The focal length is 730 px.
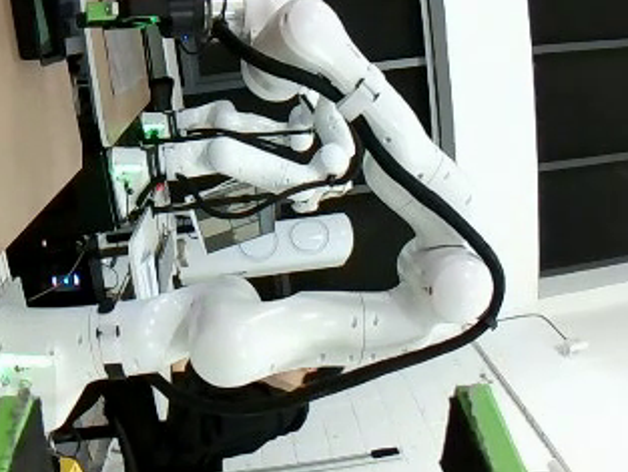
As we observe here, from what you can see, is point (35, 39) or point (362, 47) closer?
point (35, 39)

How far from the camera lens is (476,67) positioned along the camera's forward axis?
475.8 cm

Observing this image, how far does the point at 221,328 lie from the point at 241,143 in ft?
4.414

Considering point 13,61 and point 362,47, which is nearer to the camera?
point 13,61

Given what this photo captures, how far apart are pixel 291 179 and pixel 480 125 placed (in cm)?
278.9

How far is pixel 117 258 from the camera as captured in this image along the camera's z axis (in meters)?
2.179

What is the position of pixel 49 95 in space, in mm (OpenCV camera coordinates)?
(-365, -193, 945)

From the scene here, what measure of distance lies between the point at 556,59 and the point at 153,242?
3727 millimetres

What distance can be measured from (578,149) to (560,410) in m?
2.143

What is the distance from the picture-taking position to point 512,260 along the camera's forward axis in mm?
5223

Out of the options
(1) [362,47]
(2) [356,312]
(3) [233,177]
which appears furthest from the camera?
(1) [362,47]

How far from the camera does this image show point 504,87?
482.7 centimetres

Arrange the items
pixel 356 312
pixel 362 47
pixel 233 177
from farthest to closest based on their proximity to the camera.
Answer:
pixel 362 47 > pixel 233 177 > pixel 356 312

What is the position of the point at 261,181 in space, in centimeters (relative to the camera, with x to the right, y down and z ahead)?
(-16.8, -17.5, 233.9)

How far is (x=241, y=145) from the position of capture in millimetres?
2226

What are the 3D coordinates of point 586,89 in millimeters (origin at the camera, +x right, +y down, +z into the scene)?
(2056, -1069, 5114)

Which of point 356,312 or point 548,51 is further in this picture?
point 548,51

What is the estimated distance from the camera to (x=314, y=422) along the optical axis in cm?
451.4

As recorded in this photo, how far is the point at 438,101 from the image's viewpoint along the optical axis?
4984mm

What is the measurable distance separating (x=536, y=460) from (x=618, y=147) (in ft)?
9.031

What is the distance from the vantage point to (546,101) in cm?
511.0

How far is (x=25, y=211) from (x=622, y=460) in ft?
11.593

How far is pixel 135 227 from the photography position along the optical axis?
85.63 inches
